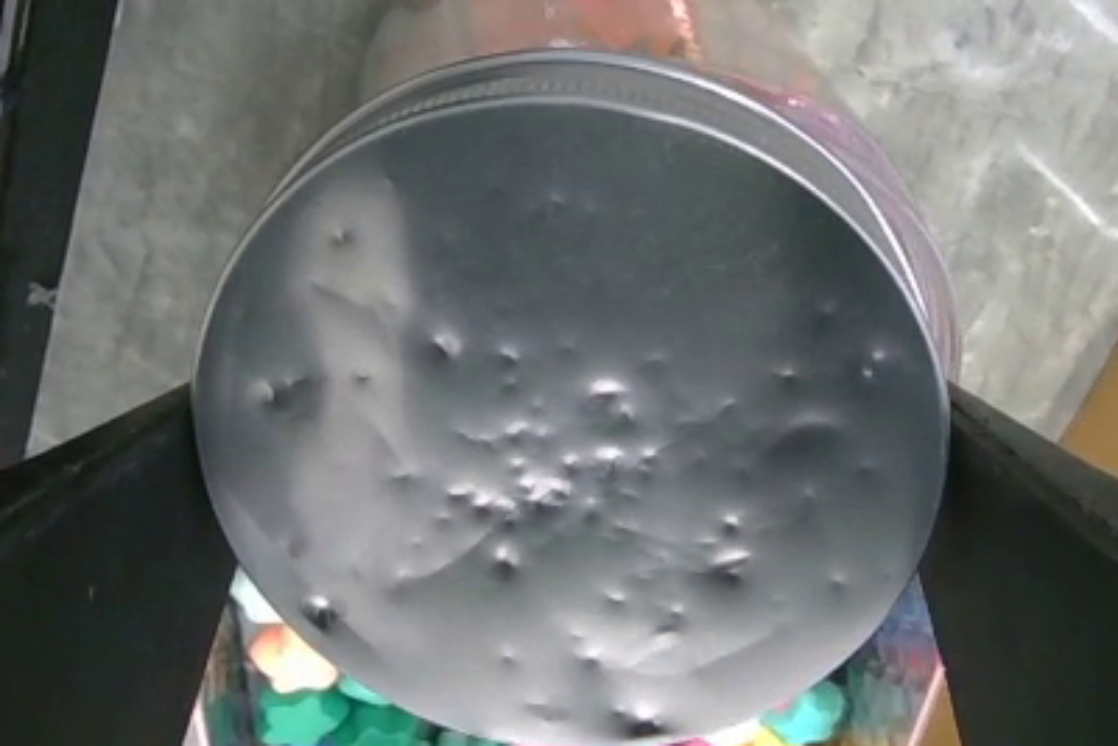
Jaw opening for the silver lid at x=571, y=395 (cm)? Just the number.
7.8
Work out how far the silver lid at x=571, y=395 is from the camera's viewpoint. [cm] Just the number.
11.3
